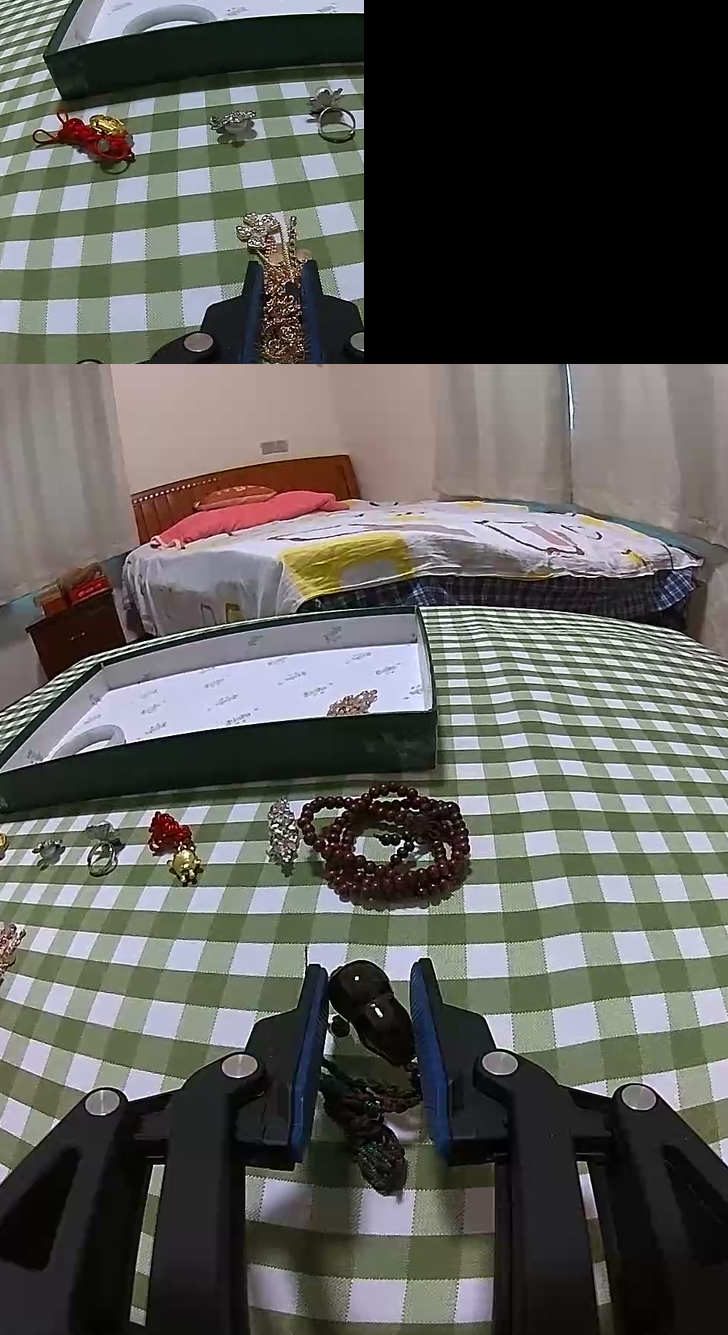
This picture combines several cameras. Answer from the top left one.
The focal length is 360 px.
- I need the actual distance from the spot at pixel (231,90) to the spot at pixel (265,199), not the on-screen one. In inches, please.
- Around 3.0 in, point to point.
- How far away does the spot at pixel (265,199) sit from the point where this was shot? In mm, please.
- Somewhere near 150 mm.
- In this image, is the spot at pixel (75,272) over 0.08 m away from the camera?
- Yes
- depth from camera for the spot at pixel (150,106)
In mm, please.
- Close to 201 mm.
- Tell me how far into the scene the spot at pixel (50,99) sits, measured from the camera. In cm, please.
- Depth: 22.4 cm.
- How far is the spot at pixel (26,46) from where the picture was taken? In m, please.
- The depth is 0.289 m.
